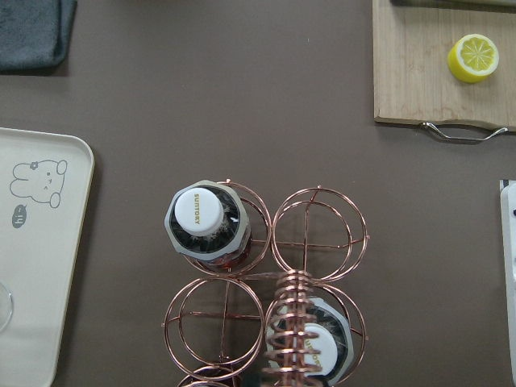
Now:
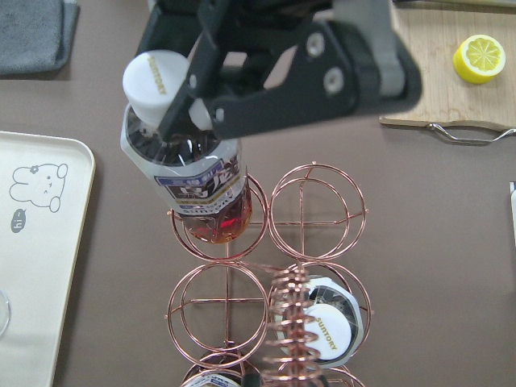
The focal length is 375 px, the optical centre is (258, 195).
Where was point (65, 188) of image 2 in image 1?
[65, 184]
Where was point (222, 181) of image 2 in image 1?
moved
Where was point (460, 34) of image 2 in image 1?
[456, 32]
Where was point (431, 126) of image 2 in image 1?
[425, 124]
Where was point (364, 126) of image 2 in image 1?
[359, 125]
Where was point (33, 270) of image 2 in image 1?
[35, 265]
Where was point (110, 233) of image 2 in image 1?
[110, 229]
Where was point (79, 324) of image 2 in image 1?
[80, 317]
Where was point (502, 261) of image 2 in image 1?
[490, 257]
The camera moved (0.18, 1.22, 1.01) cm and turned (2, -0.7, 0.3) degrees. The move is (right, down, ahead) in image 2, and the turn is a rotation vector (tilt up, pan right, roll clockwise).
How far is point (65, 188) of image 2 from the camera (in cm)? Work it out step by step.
Match in image 1: (65, 184)
Lens distortion: small
Corrected for the turn = (65, 184) rotated by (-2, 0.7, -0.3) degrees = (71, 198)
Shift in y = 198 - 188 = 10 px
Pixels from centre = 198 - 195 = 3 px
Depth = (focal length * move down - pixels from centre * move ahead) / shift = (375 * 1.22 - 3 * 1.01) / 10 = (457.5 - 3.03) / 10 = 454.47 / 10 = 45.4 cm
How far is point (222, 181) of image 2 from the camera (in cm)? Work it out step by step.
Match in image 1: it moved, so can't triangulate
Depth ~ 22.5 cm
